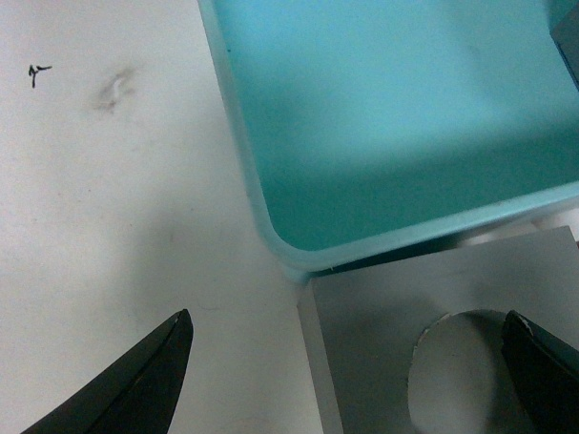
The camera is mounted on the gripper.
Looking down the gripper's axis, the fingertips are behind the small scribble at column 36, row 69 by 15.8 cm.
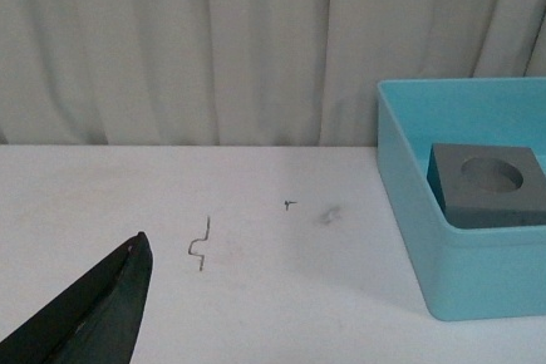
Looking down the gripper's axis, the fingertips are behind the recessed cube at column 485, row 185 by 26.5 cm.
